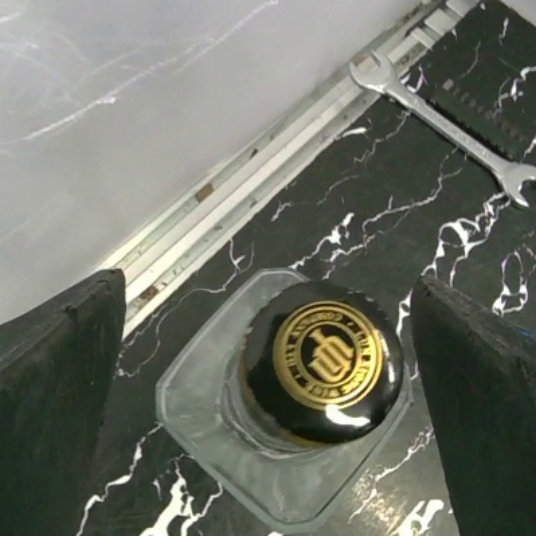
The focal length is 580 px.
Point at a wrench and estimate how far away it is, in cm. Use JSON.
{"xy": [378, 79], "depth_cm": 44.1}
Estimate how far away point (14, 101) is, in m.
0.24
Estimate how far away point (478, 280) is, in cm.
39.5
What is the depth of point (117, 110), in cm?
30.1
